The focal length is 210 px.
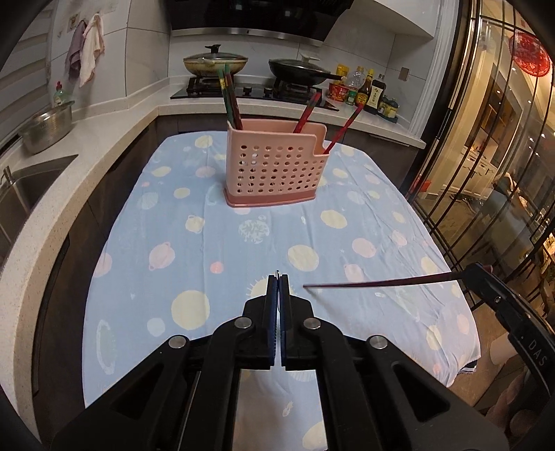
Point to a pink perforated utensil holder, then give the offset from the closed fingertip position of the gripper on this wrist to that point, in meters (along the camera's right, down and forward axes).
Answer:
(276,168), offset (-0.003, -0.130, 0.221)

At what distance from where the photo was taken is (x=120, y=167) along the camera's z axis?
446 mm

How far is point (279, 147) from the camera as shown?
1.060 ft

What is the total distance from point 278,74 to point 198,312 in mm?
1075

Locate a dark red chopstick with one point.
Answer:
(382,282)

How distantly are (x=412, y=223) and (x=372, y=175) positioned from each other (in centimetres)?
20.3

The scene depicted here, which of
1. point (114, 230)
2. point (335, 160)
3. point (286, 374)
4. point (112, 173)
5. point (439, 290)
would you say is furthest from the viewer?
point (335, 160)

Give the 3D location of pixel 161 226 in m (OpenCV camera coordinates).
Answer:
(-0.196, 0.002, 0.320)

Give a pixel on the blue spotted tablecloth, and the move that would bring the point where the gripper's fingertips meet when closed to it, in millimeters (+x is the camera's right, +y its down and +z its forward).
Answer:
(180,243), offset (-150, -6, 175)

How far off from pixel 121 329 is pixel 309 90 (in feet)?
3.954

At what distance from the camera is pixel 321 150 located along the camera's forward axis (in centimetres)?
40.3

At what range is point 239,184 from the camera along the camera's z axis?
0.361 m

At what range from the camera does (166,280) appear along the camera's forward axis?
0.259m

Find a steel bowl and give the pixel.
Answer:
(47,127)

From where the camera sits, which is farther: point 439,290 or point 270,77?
point 270,77

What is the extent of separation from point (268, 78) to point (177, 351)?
1412mm

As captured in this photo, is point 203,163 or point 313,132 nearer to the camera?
point 313,132

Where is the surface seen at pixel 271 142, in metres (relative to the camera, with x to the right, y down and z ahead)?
(-0.011, -0.126, 0.311)

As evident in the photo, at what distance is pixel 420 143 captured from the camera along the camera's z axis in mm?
925

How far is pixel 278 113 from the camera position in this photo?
2.478 ft

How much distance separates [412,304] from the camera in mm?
293
